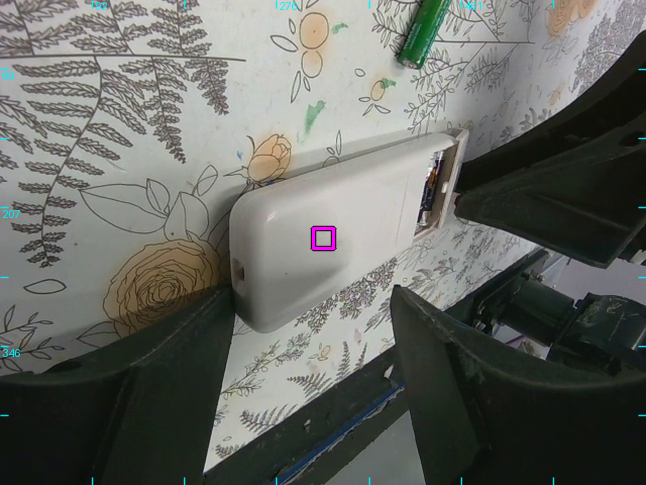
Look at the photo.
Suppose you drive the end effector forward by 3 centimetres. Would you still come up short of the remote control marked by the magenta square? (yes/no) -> no
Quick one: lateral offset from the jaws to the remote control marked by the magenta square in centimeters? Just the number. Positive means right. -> 0.4
